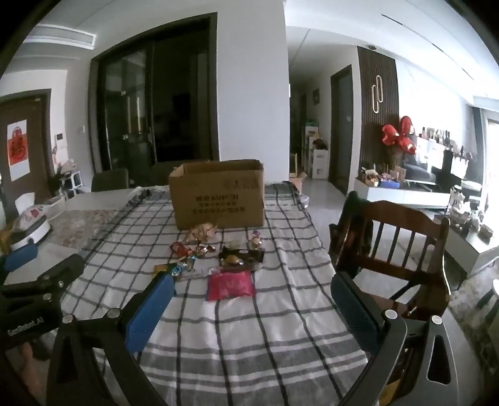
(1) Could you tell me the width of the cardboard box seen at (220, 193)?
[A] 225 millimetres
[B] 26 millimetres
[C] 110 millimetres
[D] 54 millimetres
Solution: A
